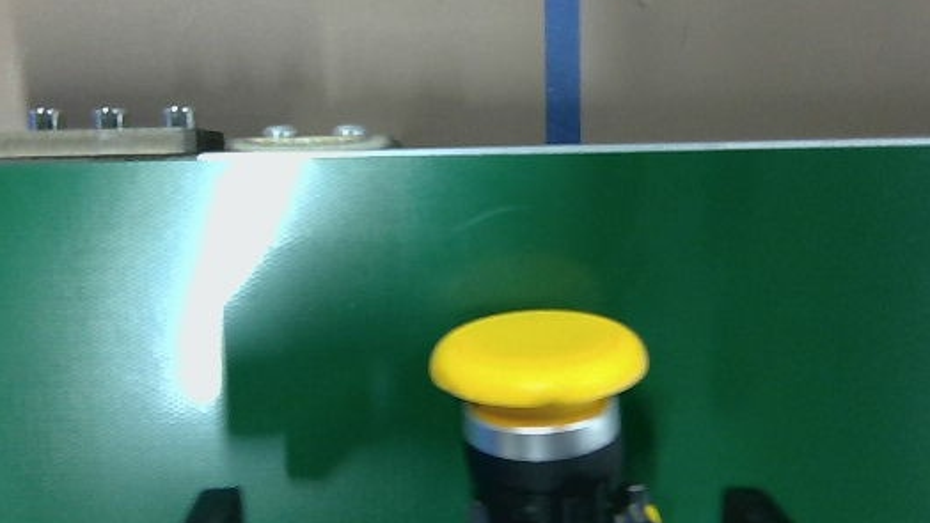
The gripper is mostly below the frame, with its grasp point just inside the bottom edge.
Measured sideways from the fingers, the position of the yellow button at (519, 360) is 5 mm right.
The photo places the yellow button at (519, 360) at a depth of 155 mm.
